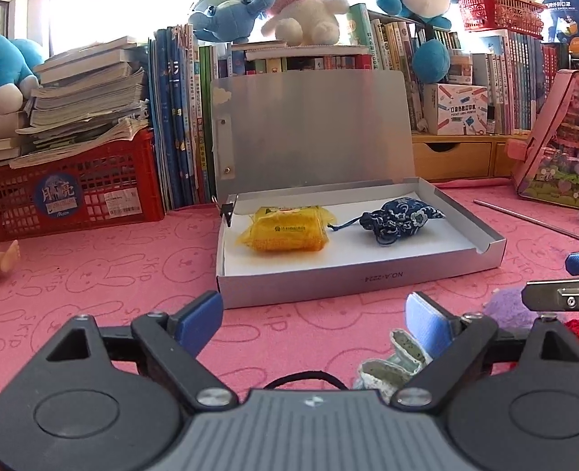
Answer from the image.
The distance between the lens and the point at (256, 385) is 22.2 cm.
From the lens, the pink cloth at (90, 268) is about 37.8 cm away.
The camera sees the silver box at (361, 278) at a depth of 30.1 cm.
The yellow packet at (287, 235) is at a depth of 36.9 cm.
